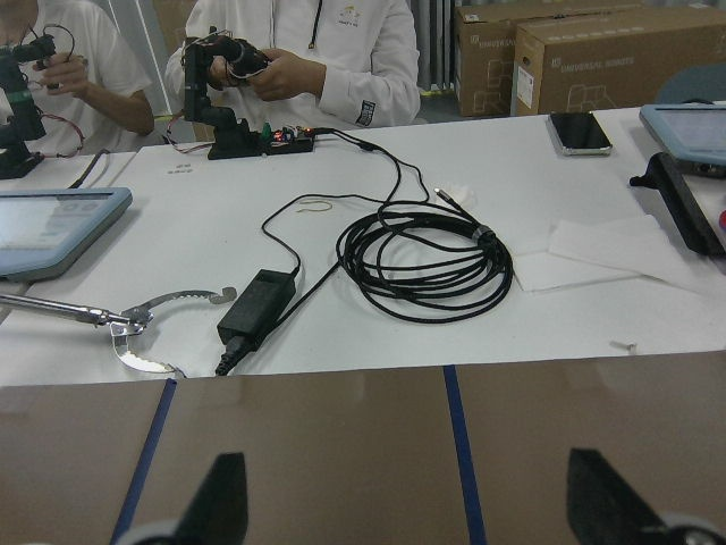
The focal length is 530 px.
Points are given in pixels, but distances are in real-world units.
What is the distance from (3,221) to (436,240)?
25.93 inches

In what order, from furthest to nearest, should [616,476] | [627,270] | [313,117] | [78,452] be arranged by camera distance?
[313,117] → [627,270] → [78,452] → [616,476]

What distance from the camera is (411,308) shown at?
2.017 ft

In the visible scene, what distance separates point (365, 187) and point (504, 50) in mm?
2146

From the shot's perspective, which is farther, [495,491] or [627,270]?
[627,270]

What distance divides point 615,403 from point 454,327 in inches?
8.27

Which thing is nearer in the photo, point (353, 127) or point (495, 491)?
point (495, 491)

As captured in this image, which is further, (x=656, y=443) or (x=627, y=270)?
(x=627, y=270)

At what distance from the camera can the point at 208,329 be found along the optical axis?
2.026 ft

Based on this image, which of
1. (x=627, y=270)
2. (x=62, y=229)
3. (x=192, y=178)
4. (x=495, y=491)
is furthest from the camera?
(x=192, y=178)

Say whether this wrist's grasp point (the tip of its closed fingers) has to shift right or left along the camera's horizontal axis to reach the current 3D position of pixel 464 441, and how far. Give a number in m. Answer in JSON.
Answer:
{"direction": "right", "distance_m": 0.061}

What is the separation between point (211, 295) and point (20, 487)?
0.30 metres

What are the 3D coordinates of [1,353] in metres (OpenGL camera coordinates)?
(-0.425, -0.095, -0.614)

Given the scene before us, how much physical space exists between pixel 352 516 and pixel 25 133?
0.99 metres

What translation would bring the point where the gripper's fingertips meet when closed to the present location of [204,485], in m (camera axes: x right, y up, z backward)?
(-0.050, 0.007, 0.034)

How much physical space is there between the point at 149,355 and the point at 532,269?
1.519ft

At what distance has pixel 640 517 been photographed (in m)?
0.11

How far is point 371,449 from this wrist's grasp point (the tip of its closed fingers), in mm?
240

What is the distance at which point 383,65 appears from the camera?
1.26m

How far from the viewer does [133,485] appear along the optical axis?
382mm

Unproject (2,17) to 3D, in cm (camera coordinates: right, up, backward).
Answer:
(-82.0, 57.6, -118.0)

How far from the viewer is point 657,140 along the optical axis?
87.1cm

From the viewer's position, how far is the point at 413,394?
0.42 m

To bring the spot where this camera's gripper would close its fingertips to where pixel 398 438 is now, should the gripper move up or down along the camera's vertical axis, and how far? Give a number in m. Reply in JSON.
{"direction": "down", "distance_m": 0.066}

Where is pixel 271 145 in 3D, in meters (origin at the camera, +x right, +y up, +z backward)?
(-0.174, 0.235, -0.980)

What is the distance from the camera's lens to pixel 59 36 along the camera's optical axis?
125.1 centimetres

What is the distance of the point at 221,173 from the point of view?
0.94 metres
